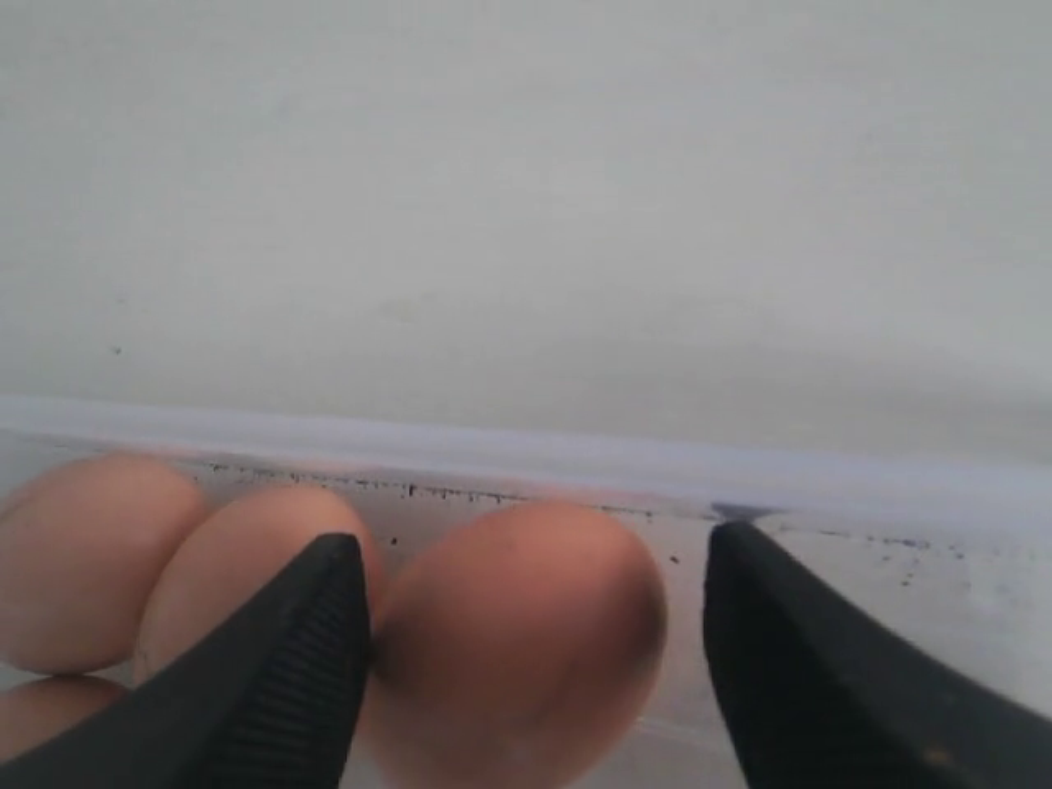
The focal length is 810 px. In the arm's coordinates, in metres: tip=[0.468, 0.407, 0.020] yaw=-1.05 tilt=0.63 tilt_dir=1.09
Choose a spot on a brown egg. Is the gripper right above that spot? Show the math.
Brown egg: pixel (92, 530)
Where the gripper would land: (533, 590)
Offset right in the image: about -0.090 m
Offset up in the image: about 0.006 m
Image right, in the arm's axes = (cos(yaw), sin(yaw)) = (cos(-1.05), sin(-1.05)) = (0.498, -0.867)
Image up, in the arm's axes = (-sin(yaw), cos(yaw)) = (0.867, 0.498)
Move = offset right * image right + offset up * image up = -0.090 * (0.498, -0.867) + 0.006 * (0.867, 0.498) = (-0.040, 0.081) m
Target = tip + move = (0.468, 0.407) + (-0.040, 0.081) = (0.428, 0.488) m
Length of the move = sqrt((-0.040)^2 + 0.081^2) = 0.090 m
Lined up (within 0.02 m)? 0.090 >= 0.02, so no
